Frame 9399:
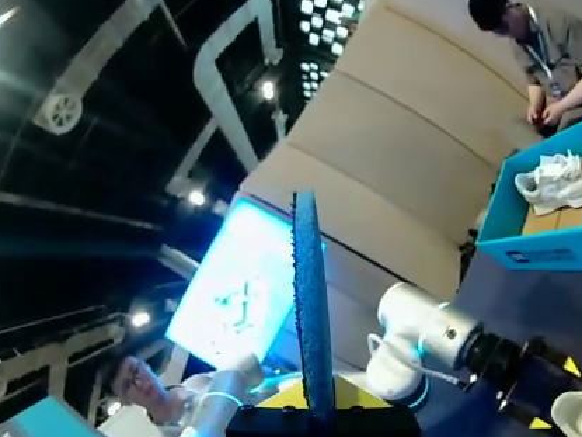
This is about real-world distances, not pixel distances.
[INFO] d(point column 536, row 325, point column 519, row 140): 1.1 m
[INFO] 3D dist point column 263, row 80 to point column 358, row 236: 5.0 m
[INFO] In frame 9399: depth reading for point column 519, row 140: 1.1 m
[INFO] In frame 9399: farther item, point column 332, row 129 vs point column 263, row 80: point column 263, row 80
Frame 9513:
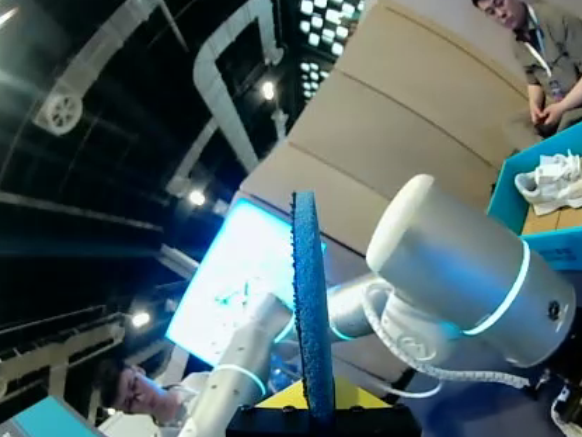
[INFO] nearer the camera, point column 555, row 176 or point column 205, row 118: point column 555, row 176
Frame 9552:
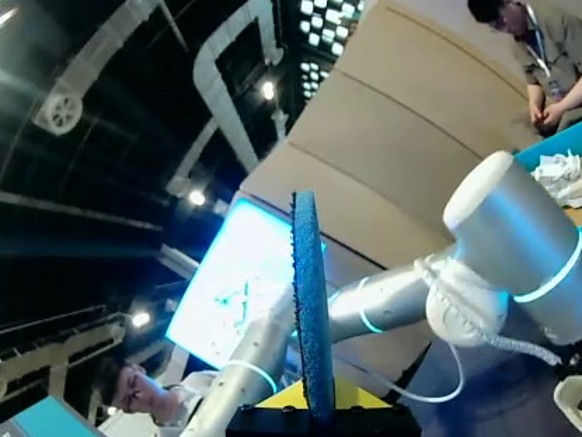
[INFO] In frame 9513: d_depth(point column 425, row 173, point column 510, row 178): 1.6 m
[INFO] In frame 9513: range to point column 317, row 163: 2.3 m
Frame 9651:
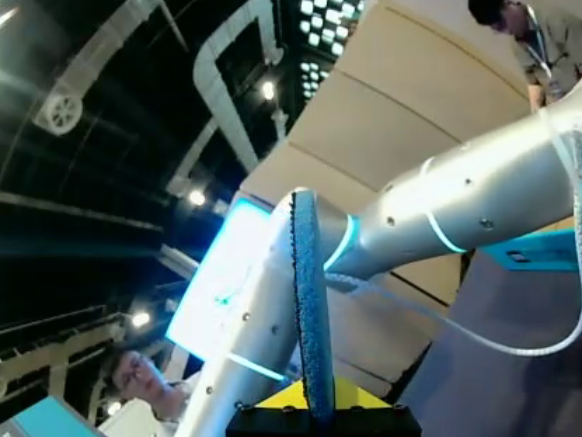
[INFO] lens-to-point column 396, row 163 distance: 2.3 m
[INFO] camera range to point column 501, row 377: 0.5 m
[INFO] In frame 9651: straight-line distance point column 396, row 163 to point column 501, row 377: 2.1 m
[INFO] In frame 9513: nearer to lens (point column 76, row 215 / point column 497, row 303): point column 497, row 303
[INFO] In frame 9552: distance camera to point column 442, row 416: 0.6 m
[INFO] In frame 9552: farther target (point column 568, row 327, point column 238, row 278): point column 238, row 278
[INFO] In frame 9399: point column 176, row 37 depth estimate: 3.9 m
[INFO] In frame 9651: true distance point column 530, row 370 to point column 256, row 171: 2.0 m
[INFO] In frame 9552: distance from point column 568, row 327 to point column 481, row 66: 2.8 m
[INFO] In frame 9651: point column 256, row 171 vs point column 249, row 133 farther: point column 249, row 133
